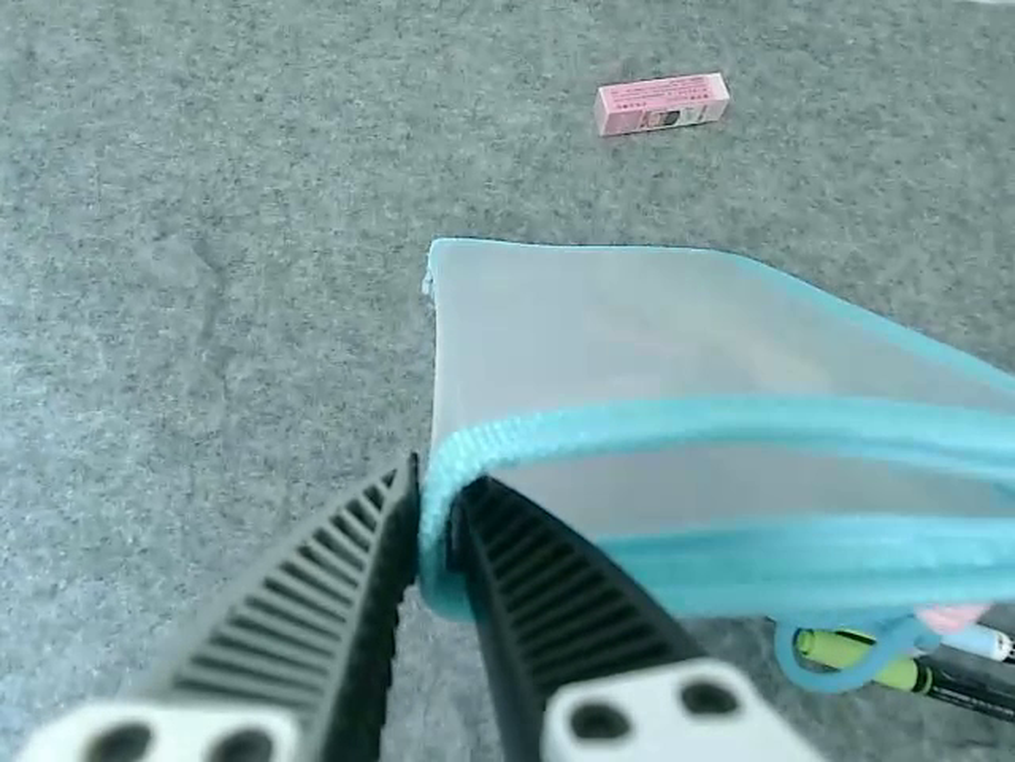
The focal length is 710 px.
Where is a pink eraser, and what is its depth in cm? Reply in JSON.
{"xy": [662, 107], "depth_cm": 30.6}
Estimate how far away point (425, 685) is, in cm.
24.8
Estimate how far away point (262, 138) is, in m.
0.30
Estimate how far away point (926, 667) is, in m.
0.25
